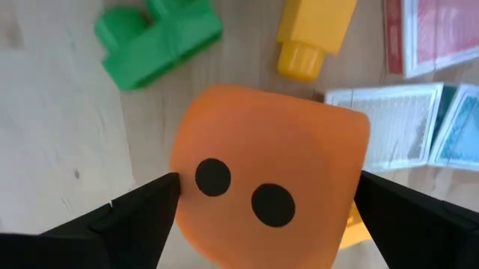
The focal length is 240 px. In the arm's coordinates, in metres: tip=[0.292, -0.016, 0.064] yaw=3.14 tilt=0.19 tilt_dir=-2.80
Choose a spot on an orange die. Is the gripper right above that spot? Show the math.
Orange die: pixel (273, 175)
Where the gripper would land: (263, 179)
Offset right in the image ~ 0.000 m
Offset up in the image ~ 0.010 m
Image right, in the arm's axes = (cos(yaw), sin(yaw)) = (cos(3.14), sin(3.14)) = (-1.000, 0.002)
Image up, in the arm's axes = (-sin(yaw), cos(yaw)) = (-0.002, -1.000)
Move = offset right * image right + offset up * image up = 0.000 * (-1.000, 0.002) + 0.010 * (-0.002, -1.000) = (0.000, -0.010) m
Target = tip + move = (0.292, -0.016) + (0.000, -0.010) = (0.292, -0.026) m
Length of the move = sqrt(0.000**2 + (-0.010)**2) = 0.010 m
Lined up (within 0.02 m)? 0.010 < 0.02, so yes
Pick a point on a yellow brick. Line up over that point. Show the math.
Yellow brick: pixel (314, 33)
Where the gripper would land: (263, 179)
Offset right in the image ~ 0.037 m
Offset up in the image ~ 0.066 m
Image right, in the arm's axes = (cos(yaw), sin(yaw)) = (cos(3.14), sin(3.14)) = (-1.000, 0.002)
Image up, in the arm's axes = (-sin(yaw), cos(yaw)) = (-0.002, -1.000)
Move = offset right * image right + offset up * image up = 0.037 * (-1.000, 0.002) + 0.066 * (-0.002, -1.000) = (-0.037, -0.066) m
Target = tip + move = (0.292, -0.016) + (-0.037, -0.066) = (0.255, -0.082) m
Length of the move = sqrt((-0.037)**2 + (-0.066)**2) = 0.076 m
Lined up before the move (within 0.02 m)? 0.076 >= 0.02, so no
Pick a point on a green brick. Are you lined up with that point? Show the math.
Green brick: pixel (159, 41)
Where the gripper would land: (263, 179)
Offset right in the image ~ -0.044 m
Offset up in the image ~ 0.062 m
Image right, in the arm's axes = (cos(yaw), sin(yaw)) = (cos(3.14), sin(3.14)) = (-1.000, 0.002)
Image up, in the arm's axes = (-sin(yaw), cos(yaw)) = (-0.002, -1.000)
Move = offset right * image right + offset up * image up = -0.044 * (-1.000, 0.002) + 0.062 * (-0.002, -1.000) = (0.044, -0.062) m
Target = tip + move = (0.292, -0.016) + (0.044, -0.062) = (0.336, -0.078) m
Length of the move = sqrt(0.044**2 + (-0.062)**2) = 0.076 m
Lined up (within 0.02 m)? 0.076 >= 0.02, so no
